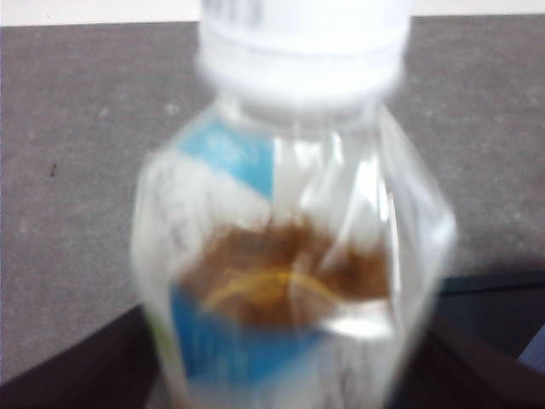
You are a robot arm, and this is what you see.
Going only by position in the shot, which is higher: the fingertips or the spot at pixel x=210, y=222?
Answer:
In the shot, the spot at pixel x=210, y=222 appears higher than the fingertips.
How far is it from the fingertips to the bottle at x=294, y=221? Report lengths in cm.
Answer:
Close to 21.2 centimetres.
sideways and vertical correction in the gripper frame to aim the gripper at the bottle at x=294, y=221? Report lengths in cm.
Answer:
It's 1.2 centimetres right and 6.0 centimetres down.
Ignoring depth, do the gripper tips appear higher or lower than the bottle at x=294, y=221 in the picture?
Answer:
In the picture, the gripper tips appear lower than the bottle at x=294, y=221.
